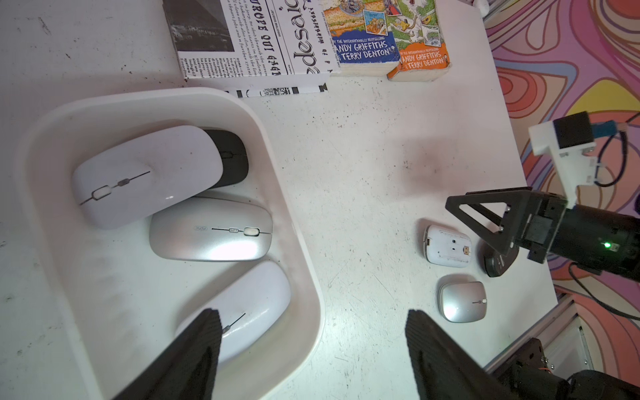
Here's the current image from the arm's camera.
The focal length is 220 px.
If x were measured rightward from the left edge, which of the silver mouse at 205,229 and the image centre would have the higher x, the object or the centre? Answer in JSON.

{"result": "the centre"}

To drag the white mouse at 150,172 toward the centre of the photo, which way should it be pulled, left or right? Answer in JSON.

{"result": "right"}

